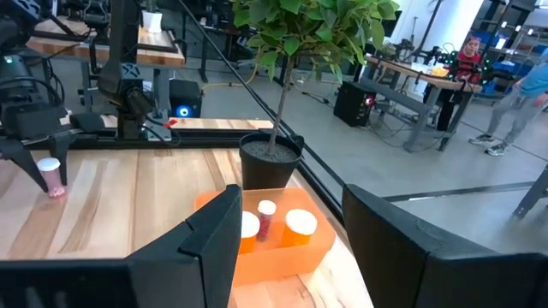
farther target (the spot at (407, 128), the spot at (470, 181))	The spot at (407, 128).
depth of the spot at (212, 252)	0.07 m.
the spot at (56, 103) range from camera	0.41 m.
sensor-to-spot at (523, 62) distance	4.09 m.
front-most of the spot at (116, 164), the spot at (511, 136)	The spot at (116, 164).
